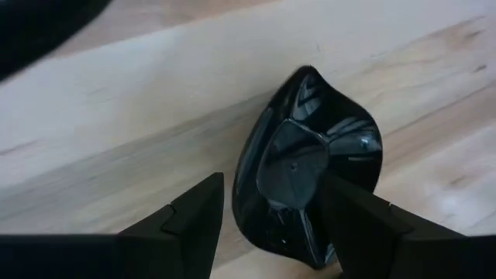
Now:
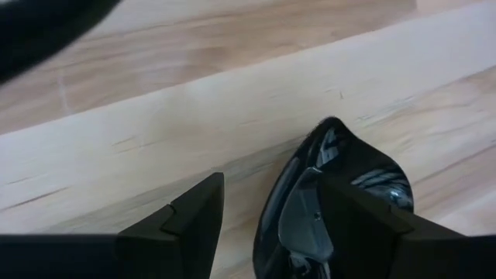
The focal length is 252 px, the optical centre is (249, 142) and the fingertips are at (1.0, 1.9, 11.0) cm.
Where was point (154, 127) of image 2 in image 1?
[126, 79]
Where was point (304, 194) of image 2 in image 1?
[280, 145]
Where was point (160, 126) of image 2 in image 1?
[133, 78]
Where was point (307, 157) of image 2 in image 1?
[281, 107]
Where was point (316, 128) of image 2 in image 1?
[291, 77]
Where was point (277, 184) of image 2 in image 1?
[253, 136]
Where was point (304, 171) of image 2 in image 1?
[281, 123]
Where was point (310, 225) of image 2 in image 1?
[287, 175]
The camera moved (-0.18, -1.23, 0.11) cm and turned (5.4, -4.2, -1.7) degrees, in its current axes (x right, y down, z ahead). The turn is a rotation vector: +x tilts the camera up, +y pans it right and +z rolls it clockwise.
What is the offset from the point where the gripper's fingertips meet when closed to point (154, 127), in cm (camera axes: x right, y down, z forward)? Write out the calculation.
Match in image 1: (126, 79)
Lens distortion: small
Without the rotation = (126, 79) rotated by (-5.4, 4.2, 1.7) degrees = (152, 102)
Shift in y = 102 − 127 = -25 px
Pixels from centre = 102 − 142 = -40 px
Depth = (focal length × move down − pixels from centre × move ahead) ÷ shift = (252 × (-1.23) − (-40) × 0.11) ÷ (-25) = (-309.96 − (-4.4)) ÷ (-25) = -305.56 ÷ (-25) = 12.2 cm
Right of the camera = (x − centre x) × depth ÷ focal length = (154 − 249) × 12.2 ÷ 252 = -4.6 cm
Down from the camera = (y − centre y) × depth ÷ focal length = (127 − 142) × 12.2 ÷ 252 = -0.7 cm
Offset = (right, down, depth) − fingertips = (-4.6, -0.7, 12.2) − (1.0, 1.9, 11.0) = (-5.6, -2.6, 1.2) cm
Would closing now pinch that exact spot? no
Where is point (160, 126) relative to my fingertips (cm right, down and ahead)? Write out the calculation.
Match in image 1: (133, 78)
Lens distortion: small
Without the rotation = (133, 78) rotated by (-5.4, 4.2, 1.7) degrees = (158, 101)
Shift in y = 101 − 126 = -25 px
Pixels from centre = 101 − 142 = -41 px
Depth = (focal length × move down − pixels from centre × move ahead) ÷ shift = (252 × (-1.23) − (-41) × 0.11) ÷ (-25) = (-309.96 − (-4.51)) ÷ (-25) = -305.45 ÷ (-25) = 12.2 cm
Right of the camera = (x − centre x) × depth ÷ focal length = (160 − 249) × 12.2 ÷ 252 = -4.3 cm
Down from the camera = (y − centre y) × depth ÷ focal length = (126 − 142) × 12.2 ÷ 252 = -0.8 cm
Offset = (right, down, depth) − fingertips = (-4.3, -0.8, 12.2) − (1.0, 1.9, 11.0) = (-5.3, -2.7, 1.2) cm
Would closing now pinch that exact spot? no
